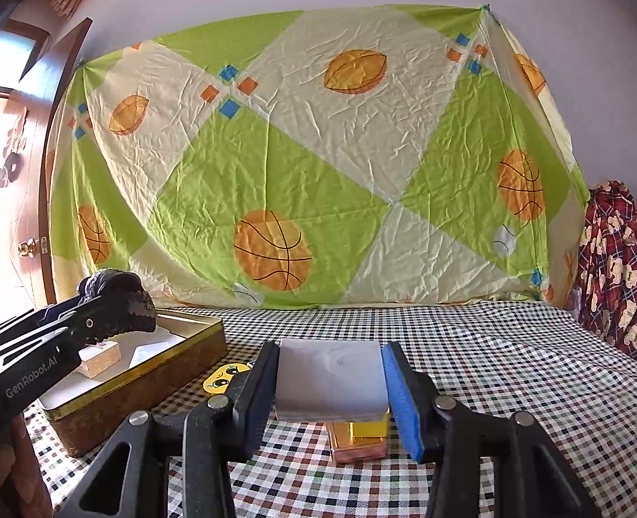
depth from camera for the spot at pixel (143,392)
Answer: 218 mm
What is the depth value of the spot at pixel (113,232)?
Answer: 553 mm
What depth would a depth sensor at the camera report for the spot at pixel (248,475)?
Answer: 152 mm
